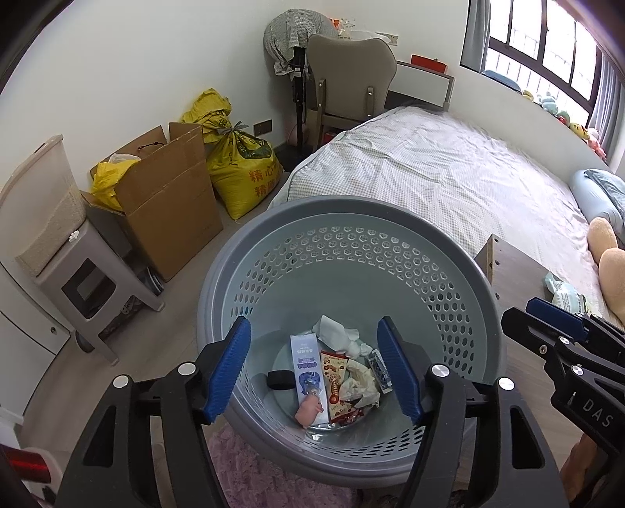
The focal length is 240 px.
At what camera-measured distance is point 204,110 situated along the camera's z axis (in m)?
0.84

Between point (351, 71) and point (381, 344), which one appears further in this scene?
point (351, 71)

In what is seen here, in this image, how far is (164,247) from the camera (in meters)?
0.83

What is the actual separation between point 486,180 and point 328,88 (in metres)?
0.91

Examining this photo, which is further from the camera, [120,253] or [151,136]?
[120,253]

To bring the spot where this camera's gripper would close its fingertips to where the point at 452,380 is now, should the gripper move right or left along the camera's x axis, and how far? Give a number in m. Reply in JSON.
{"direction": "right", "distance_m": 0.048}

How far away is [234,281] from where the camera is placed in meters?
0.20

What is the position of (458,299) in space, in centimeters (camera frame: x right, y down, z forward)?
(15.7, 3.5, 22.6)

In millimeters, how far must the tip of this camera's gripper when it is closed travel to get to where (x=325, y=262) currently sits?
179

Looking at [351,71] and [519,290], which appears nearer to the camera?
[519,290]

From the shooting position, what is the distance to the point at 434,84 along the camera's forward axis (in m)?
0.87

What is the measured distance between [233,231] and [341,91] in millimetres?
913

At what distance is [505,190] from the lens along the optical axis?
0.56 meters

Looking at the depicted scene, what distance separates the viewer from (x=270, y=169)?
1147 millimetres

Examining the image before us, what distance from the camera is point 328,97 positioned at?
104.2cm

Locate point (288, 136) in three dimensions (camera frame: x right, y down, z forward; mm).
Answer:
(-183, -959, 1589)

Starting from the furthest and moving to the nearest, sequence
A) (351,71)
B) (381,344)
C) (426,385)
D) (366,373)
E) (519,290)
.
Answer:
1. (351,71)
2. (366,373)
3. (519,290)
4. (381,344)
5. (426,385)

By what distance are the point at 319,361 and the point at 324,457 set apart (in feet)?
0.82

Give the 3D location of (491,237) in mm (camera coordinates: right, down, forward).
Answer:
(257, -42, 276)

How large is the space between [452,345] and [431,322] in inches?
1.85

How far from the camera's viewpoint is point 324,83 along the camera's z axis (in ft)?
3.22

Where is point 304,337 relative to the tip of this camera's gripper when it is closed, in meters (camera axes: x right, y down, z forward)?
(-0.015, 0.080, 0.249)

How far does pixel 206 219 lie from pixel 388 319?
3.439 ft

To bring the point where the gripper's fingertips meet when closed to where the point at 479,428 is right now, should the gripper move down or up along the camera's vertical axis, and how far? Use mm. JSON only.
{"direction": "down", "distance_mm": 22}

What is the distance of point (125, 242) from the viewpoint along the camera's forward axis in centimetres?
88.9

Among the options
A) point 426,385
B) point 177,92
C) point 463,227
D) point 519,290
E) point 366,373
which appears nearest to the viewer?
point 426,385

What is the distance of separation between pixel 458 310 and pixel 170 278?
1.06 meters
